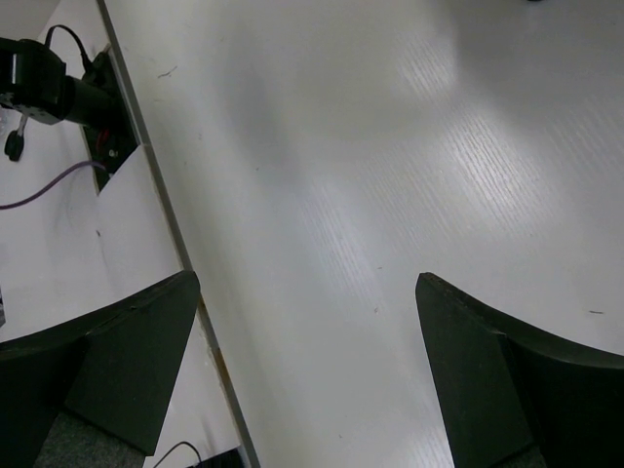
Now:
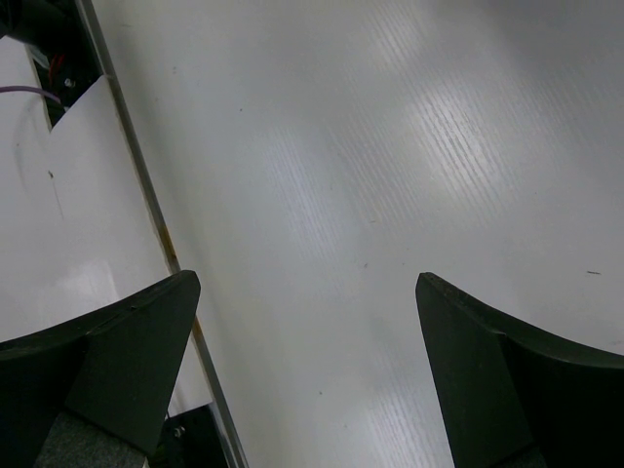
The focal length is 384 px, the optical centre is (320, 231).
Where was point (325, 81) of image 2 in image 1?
[329, 139]
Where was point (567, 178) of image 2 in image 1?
[561, 219]
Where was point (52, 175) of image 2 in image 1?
[99, 234]
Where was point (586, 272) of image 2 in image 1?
[588, 311]
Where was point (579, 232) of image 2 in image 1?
[577, 271]
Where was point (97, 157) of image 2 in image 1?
[135, 216]
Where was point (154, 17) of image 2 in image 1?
[182, 91]
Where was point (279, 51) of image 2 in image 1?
[288, 114]
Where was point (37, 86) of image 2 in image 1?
[87, 158]
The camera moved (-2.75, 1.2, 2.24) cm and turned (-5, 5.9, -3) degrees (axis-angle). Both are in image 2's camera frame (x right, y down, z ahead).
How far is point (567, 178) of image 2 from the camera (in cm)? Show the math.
In image 1: (561, 219)
Lens distortion: small
Corrected for the turn = (561, 219) rotated by (5, -5.9, 3) degrees = (511, 198)
Parallax in x = 511 − 567 = -56 px
Pixels from centre = 511 − 320 = 191 px
Depth = (focal length × move right − pixels from centre × move ahead) ÷ parallax = (384 × (-2.75) − 191 × 2.24) ÷ (-56) = (-1056 − 427.84) ÷ (-56) = -1483.84 ÷ (-56) = 26.5 cm
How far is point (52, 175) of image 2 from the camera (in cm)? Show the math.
In image 1: (99, 234)
Lens distortion: small
Corrected for the turn = (99, 234) rotated by (5, -5.9, 3) degrees = (43, 186)
Parallax in y = 186 − 175 = 11 px
Pixels from centre = 186 − 231 = -45 px
Depth = (focal length × move down − pixels from centre × move ahead) ÷ parallax = (384 × 1.2 − (-45) × 2.24) ÷ 11 = (460.8 − (-100.8)) ÷ 11 = 561.6 ÷ 11 = 51.1 cm
